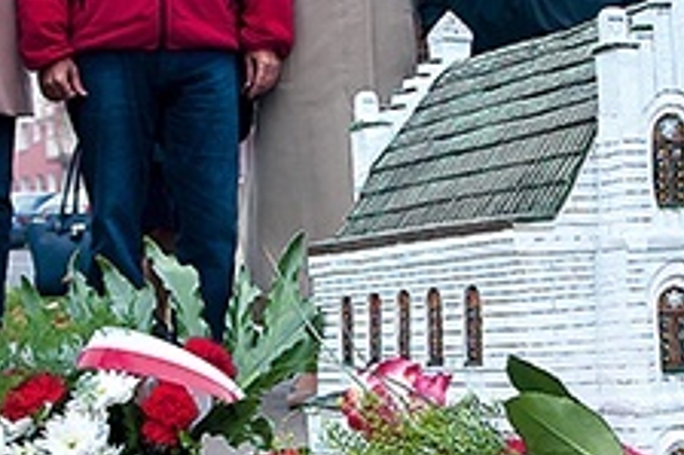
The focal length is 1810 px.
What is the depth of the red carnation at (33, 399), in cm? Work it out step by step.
Edges: (2, 416), (65, 378)
True span ≈ 14.2 cm
Apparent span = √((65 − 2)² + (416 − 378)²) = 74 px
Depth = focal length × true span / apparent span = 1810 × 14.2 / 74 = 347.3 cm
